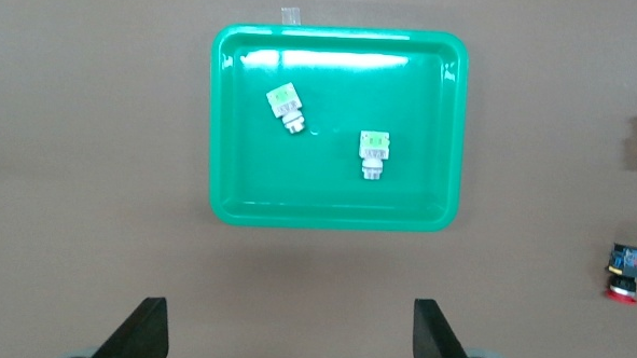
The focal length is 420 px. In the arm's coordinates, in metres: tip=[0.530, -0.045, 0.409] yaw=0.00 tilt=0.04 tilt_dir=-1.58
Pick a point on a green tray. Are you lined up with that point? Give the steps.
Green tray: pixel (327, 193)
Spot straight below the gripper: (311, 157)
Offset right in the image ≈ 0.021 m
Offset up in the image ≈ -0.051 m
Image right, in the arm's axes = (cos(yaw), sin(yaw)) = (cos(0.00), sin(0.00)) = (1.000, 0.000)
Image up, in the arm's axes = (-sin(yaw), cos(yaw)) = (0.000, 1.000)
Move = offset right * image right + offset up * image up = 0.021 * (1.000, 0.000) + (-0.051) * (0.000, 1.000) = (0.021, -0.051) m
New position = tip + move = (0.530, -0.045) + (0.021, -0.051) = (0.551, -0.096) m
Length of the move = sqrt(0.021^2 + (-0.051)^2) = 0.055 m
Lined up (within 0.02 m)? 0.055 >= 0.02, so no
